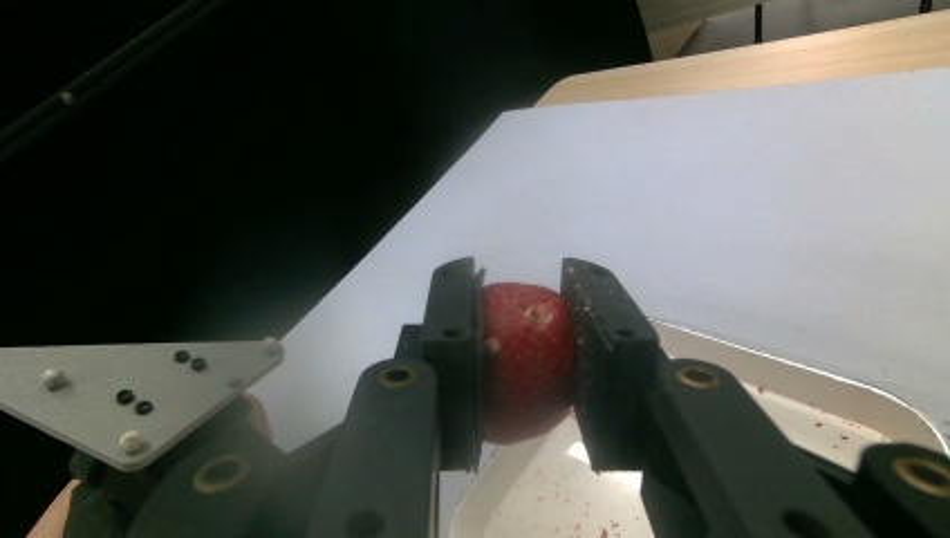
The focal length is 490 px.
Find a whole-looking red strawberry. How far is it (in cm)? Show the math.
Location: (529, 330)
Edge pixels: (526, 285), (530, 437)
Span in pixels = √((530 − 526)² + (437 − 285)²) = 152 px
Actual span ≈ 2.7 cm
Depth = focal length × actual span / span in pixels = 490 × 2.7 / 152 = 8.7 cm
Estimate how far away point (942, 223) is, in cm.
21.8
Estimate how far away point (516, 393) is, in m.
0.084
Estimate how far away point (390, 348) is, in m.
0.387
